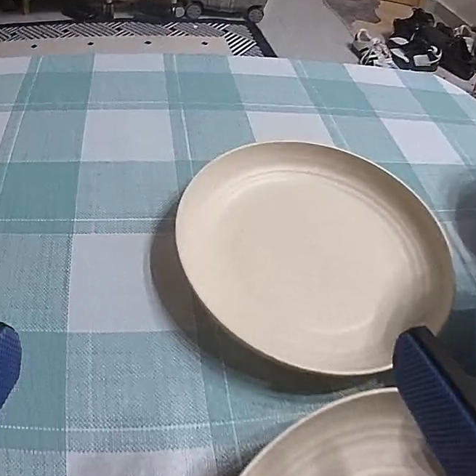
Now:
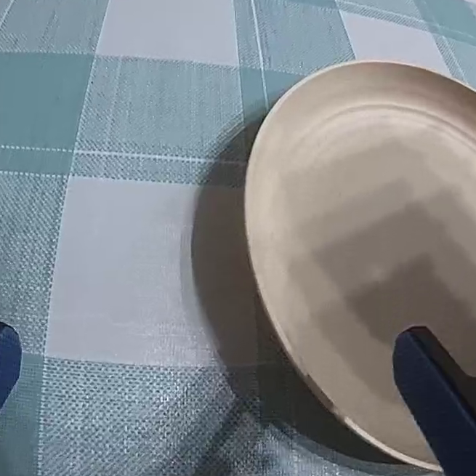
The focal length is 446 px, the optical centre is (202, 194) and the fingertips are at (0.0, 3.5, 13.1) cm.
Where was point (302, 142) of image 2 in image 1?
[214, 199]
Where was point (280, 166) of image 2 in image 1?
[201, 215]
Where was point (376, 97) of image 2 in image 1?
[265, 165]
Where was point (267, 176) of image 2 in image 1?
[191, 222]
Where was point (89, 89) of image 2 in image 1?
[79, 182]
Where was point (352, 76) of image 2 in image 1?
[250, 154]
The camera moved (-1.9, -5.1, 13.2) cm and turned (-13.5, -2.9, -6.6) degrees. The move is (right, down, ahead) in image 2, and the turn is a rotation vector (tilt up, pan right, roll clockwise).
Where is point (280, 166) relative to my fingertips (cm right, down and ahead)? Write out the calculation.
In image 1: (201, 215)
Lens distortion: small
With the camera's turn undone = (201, 215) rotated by (13.5, 2.9, 6.6) degrees = (228, 110)
Parallax in y = 110 − 166 = -56 px
Pixels from centre = 110 − 194 = -84 px
Depth = (focal length × move down − pixels from centre × move ahead) / parallax = (446 × (-5.1) − (-84) × 13.2) / (-56) = (-2274.6 − (-1108.8)) / (-56) = -1165.8 / (-56) = 20.8 cm
Right of the camera = (x − centre x) × depth / focal length = (280 − 202) × 20.8 / 446 = 3.6 cm
Down from the camera = (y − centre y) × depth / focal length = (166 − 194) × 20.8 / 446 = -1.3 cm
Offset = (right, down, depth) − fingertips = (3.6, -1.3, 20.8) − (0.0, 3.5, 13.1) = (3.6, -4.8, 7.7) cm
Would closing now pinch that exact spot? no
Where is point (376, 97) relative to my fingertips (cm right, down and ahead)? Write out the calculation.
In image 1: (265, 165)
Lens distortion: too large to triangulate
Depth ≈ 24.6 cm
Right of the camera ≈ 10.3 cm
Down from the camera ≈ -5.8 cm
Offset = (right, down, depth) − fingertips = (10.3, -5.8, 24.6) − (0.0, 3.5, 13.1) = (10.3, -9.3, 11.5) cm
Would closing now pinch that exact spot? no
